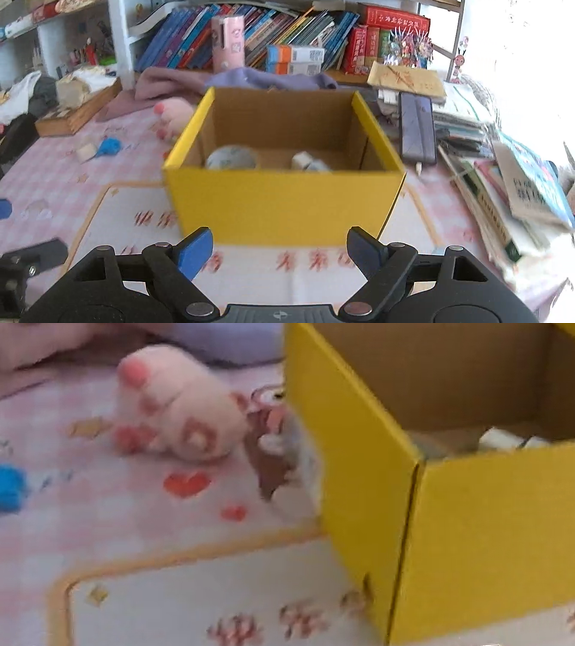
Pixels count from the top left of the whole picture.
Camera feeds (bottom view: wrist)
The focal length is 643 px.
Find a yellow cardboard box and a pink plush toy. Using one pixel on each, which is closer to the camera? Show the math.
Yellow cardboard box: at (522, 526), depth ~ 30.2 cm
Pink plush toy: at (178, 410), depth ~ 45.4 cm
Compare the depths: 30.2 < 45.4
Closer to the camera: yellow cardboard box
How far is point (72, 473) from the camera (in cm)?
47.6
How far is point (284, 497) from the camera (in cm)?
44.7
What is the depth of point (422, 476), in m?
0.267
